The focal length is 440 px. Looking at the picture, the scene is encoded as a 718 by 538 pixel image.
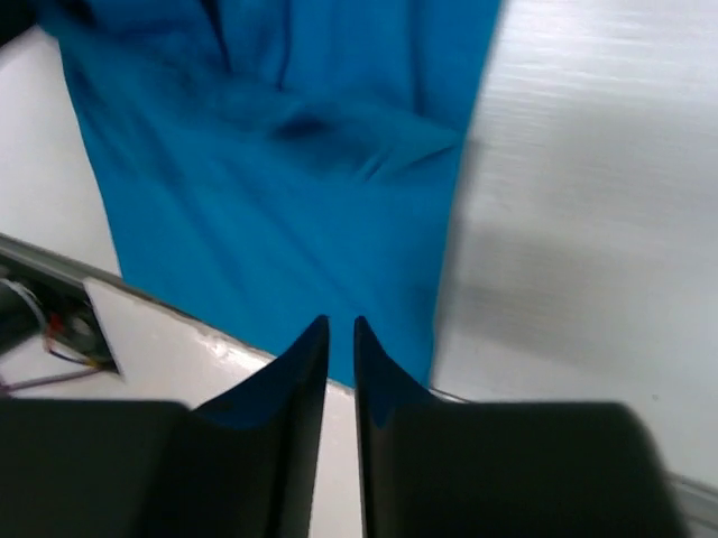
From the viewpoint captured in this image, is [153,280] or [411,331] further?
[153,280]

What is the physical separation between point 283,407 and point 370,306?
153 mm

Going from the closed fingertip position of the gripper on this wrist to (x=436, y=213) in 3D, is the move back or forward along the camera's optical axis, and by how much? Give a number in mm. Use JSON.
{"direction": "forward", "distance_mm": 35}

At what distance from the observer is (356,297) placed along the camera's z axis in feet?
0.747

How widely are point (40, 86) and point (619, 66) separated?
313mm

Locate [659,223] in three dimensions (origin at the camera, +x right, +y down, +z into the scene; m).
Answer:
(0.104, -0.018, 0.151)

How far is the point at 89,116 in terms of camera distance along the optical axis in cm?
25.0

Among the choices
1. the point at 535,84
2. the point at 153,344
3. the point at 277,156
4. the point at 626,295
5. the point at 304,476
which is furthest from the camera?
the point at 153,344

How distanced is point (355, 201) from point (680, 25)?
0.126m

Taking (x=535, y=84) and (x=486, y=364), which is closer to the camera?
(x=535, y=84)

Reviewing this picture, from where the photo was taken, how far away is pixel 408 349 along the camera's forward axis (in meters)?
0.229

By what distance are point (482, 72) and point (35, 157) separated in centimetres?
31.9

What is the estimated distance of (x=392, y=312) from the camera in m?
0.221

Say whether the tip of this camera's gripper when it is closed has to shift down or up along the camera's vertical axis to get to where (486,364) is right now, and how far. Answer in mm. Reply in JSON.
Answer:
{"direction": "down", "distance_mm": 28}

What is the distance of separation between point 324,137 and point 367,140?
20 mm

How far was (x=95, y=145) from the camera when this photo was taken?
0.261 m

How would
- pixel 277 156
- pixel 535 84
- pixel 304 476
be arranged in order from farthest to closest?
pixel 277 156 > pixel 535 84 > pixel 304 476

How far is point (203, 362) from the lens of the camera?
337 mm

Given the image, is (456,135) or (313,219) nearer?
(456,135)

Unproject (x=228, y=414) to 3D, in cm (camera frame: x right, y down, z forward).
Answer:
(-2.1, 2.2, 6.9)

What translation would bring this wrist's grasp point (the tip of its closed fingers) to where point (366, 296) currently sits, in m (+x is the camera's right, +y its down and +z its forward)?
(0.010, -0.006, 0.074)

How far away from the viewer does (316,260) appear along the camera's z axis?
227 mm

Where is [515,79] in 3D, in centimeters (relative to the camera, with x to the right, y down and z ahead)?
(5.3, -6.7, 14.9)

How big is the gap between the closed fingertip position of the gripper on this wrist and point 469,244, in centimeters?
7.4

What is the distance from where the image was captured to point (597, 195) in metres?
0.156

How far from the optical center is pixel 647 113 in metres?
0.137

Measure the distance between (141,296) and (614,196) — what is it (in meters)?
0.322
